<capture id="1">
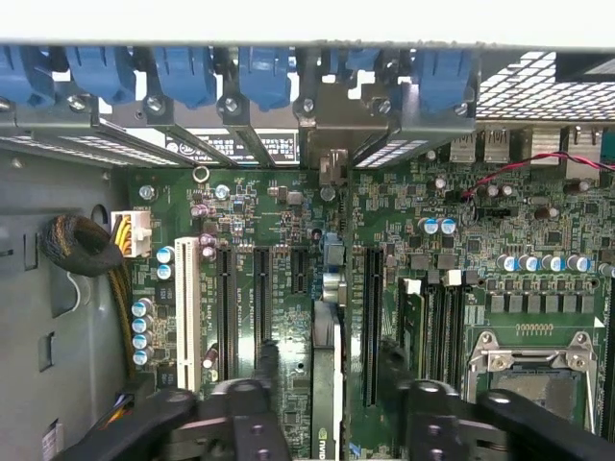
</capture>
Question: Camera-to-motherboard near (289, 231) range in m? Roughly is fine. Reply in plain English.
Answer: It's roughly 0.21 m from the lens.

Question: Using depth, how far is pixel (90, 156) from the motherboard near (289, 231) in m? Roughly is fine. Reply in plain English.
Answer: They're about 0.10 m apart.

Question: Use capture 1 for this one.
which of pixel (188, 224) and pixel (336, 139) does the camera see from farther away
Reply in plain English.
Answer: That's pixel (188, 224).

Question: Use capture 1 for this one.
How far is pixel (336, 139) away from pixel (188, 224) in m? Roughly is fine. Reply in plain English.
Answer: About 0.12 m apart.

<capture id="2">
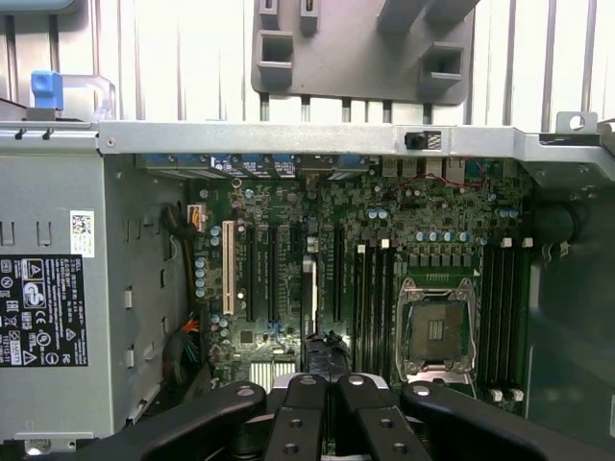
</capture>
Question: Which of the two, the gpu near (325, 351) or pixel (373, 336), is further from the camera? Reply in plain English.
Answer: Pixel (373, 336) is deeper.

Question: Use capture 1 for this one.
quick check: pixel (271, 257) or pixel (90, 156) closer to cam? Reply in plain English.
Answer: Pixel (90, 156) is in front.

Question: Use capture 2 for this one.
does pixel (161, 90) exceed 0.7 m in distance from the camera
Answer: No

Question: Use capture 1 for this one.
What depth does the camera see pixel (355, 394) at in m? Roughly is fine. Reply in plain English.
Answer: About 0.22 m from the camera.

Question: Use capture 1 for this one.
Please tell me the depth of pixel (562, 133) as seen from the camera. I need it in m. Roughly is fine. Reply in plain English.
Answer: Roughly 0.18 m from the viewpoint.

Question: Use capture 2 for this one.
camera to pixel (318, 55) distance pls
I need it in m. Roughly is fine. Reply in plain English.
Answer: 0.36 m, roughly.

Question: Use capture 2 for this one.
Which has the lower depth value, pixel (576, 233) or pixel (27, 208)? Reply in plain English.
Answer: The nearer one is pixel (27, 208).

